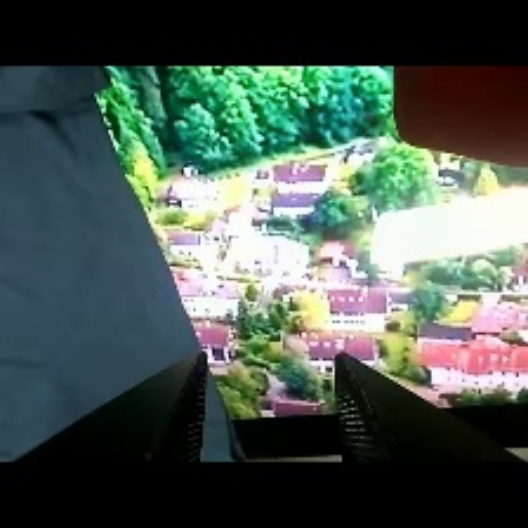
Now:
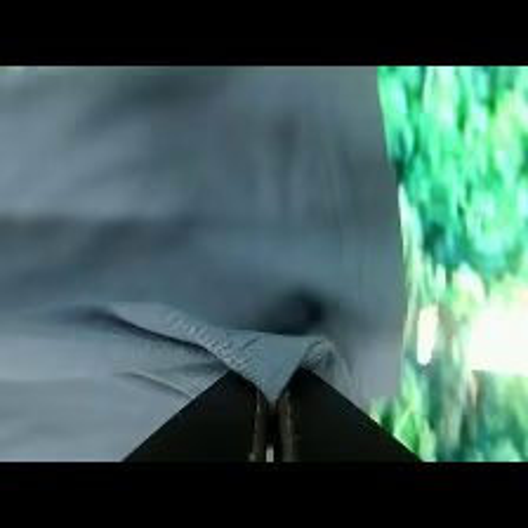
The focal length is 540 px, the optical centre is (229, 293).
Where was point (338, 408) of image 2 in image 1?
on the gripper
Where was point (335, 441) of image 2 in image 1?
on the gripper
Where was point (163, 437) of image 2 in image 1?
on the gripper
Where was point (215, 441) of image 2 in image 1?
on the gripper
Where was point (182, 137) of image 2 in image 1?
out of view
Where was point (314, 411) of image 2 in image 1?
on the gripper
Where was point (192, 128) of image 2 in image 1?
out of view
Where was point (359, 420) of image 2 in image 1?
on the gripper
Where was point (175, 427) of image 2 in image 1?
on the gripper
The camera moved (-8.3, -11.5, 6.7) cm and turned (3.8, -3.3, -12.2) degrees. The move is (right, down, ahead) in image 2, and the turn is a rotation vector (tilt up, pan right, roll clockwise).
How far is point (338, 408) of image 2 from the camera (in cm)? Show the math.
In image 1: it moves with the camera, so can't triangulate
Estimated depth ≈ 12.7 cm
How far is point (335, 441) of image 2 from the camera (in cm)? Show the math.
In image 1: it moves with the camera, so can't triangulate
Estimated depth ≈ 11.1 cm
